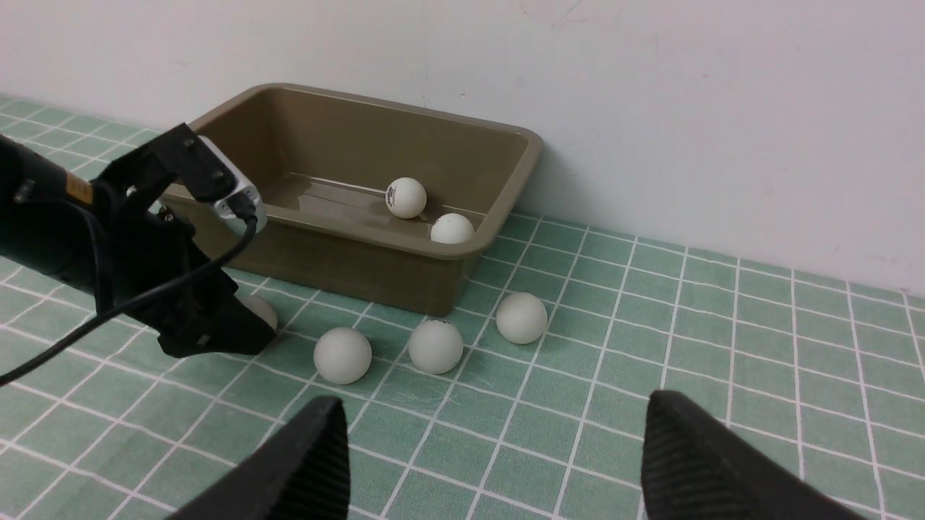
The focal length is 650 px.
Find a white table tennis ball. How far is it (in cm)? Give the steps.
Location: (342, 349)
Edge pixels: (313, 355), (371, 355)
Size in pixels = 371 - 313 = 58 px
True size ≈ 3.9 cm
Depth = focal length · true size / size in pixels = 650 · 3.9 / 58 = 43.7 cm
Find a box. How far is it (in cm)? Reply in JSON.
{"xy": [322, 145], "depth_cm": 68.3}
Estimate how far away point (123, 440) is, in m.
0.425
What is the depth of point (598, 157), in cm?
62.6
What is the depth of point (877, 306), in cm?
58.0
